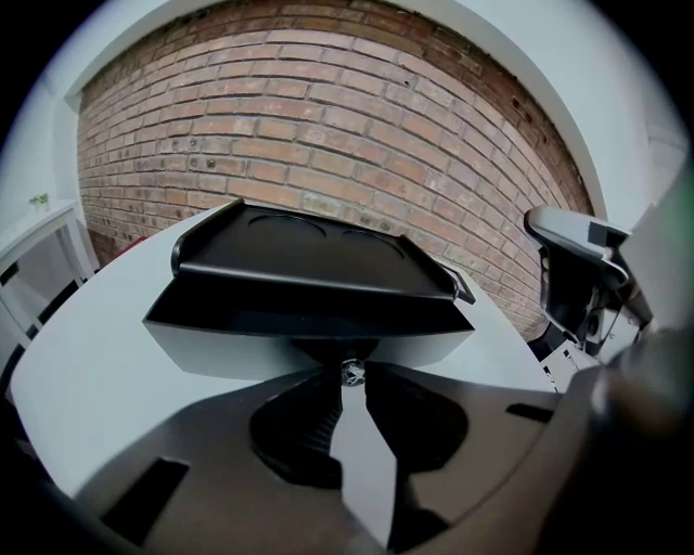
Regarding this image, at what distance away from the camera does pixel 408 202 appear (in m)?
0.423

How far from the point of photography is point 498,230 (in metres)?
0.453

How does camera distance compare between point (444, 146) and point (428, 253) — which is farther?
point (428, 253)

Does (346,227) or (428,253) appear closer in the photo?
(346,227)

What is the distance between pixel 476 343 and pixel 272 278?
0.290 meters

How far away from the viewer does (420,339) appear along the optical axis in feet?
0.389

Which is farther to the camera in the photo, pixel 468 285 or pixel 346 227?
pixel 468 285

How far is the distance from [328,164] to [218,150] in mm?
329

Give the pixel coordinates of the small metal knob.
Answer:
(349, 372)

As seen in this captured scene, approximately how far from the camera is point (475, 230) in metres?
0.460

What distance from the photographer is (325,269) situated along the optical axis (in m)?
0.131

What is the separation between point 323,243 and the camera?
0.159 m

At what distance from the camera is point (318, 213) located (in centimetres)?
43.9

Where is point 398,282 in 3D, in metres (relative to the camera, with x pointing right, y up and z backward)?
(0.045, -0.003, -0.145)

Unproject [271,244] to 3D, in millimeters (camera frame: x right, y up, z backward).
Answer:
(-69, 31, -135)

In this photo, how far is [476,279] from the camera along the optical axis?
1.868 ft

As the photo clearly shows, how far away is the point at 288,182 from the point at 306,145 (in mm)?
107

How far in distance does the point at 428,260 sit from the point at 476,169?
43.9 cm
